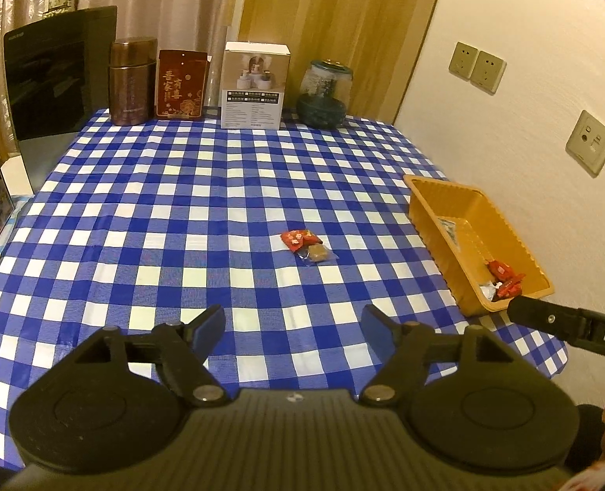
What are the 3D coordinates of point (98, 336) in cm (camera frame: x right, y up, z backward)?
(-6.7, -3.1, -7.6)

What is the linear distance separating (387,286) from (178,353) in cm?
33.1

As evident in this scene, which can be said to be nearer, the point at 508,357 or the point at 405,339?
the point at 508,357

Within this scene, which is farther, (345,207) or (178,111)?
(178,111)

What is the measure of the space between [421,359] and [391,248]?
0.37 m

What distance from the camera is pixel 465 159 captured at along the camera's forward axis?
1.967 feet

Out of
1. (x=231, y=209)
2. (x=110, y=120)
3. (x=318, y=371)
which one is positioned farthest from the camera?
(x=110, y=120)

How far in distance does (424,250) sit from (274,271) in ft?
0.80

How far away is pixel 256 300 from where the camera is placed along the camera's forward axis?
12.57 inches

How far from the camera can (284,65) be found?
52.1cm

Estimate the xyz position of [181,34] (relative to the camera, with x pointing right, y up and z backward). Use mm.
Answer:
(-605, 1064, -1098)

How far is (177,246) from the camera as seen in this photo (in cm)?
34.4

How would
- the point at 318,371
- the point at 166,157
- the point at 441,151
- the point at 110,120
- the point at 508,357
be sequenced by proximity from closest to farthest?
the point at 508,357 < the point at 318,371 < the point at 166,157 < the point at 110,120 < the point at 441,151

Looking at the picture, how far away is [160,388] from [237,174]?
45.7cm

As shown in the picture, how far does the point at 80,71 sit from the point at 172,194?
618 millimetres

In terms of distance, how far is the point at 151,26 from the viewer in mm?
1010

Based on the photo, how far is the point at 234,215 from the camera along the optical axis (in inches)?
16.14

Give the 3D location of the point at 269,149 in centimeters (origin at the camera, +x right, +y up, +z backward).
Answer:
(-6.6, 19.1, -56.0)

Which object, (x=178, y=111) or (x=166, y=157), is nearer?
(x=166, y=157)

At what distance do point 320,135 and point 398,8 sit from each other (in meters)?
0.45

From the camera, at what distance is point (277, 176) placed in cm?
49.9

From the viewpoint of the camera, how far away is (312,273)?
363mm

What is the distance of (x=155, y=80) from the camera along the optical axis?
1.669 feet
